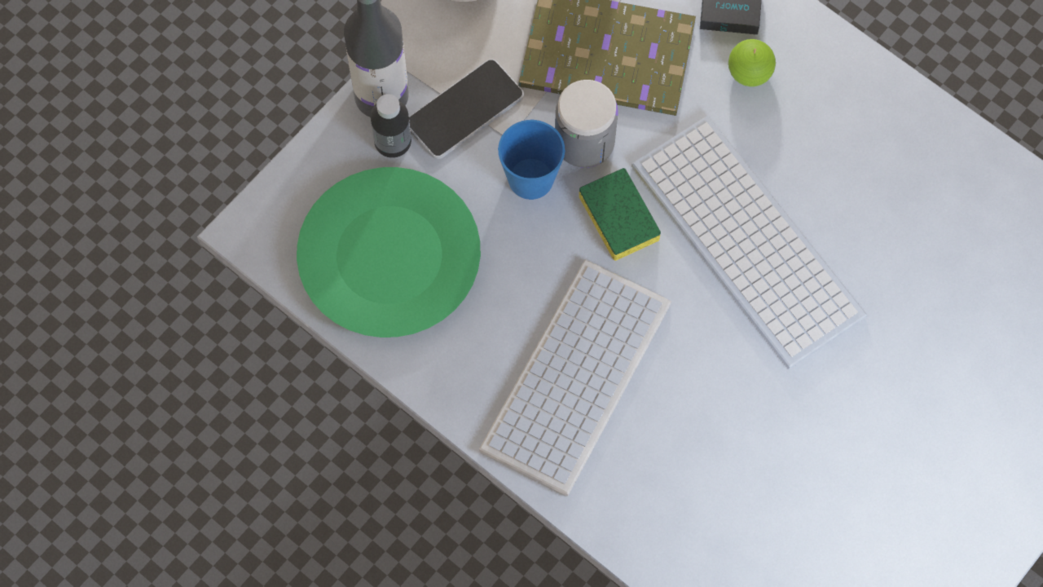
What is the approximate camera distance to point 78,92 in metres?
3.60

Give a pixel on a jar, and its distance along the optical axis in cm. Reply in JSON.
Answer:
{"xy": [587, 122], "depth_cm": 271.2}

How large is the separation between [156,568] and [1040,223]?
1495 mm

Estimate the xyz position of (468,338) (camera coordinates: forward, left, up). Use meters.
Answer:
(2.723, 0.070, -0.060)

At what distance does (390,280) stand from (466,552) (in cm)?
71.6

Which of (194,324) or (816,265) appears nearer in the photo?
(816,265)

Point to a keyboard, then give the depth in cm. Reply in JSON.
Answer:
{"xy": [575, 377], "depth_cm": 268.6}

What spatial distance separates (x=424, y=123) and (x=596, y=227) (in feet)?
0.93

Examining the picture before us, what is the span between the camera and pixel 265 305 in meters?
3.46

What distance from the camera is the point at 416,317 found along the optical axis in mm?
2720

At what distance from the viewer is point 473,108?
9.300ft

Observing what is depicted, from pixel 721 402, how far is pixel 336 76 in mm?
1218

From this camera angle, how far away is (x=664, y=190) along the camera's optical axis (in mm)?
2783

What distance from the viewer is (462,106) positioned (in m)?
2.84

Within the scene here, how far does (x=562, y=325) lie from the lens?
271.2 cm

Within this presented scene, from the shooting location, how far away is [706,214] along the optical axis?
9.090 feet

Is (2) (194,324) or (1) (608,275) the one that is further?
(2) (194,324)

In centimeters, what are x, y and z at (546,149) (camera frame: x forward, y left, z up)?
(278.0, -3.4, 19.6)

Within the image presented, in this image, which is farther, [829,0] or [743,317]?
[829,0]
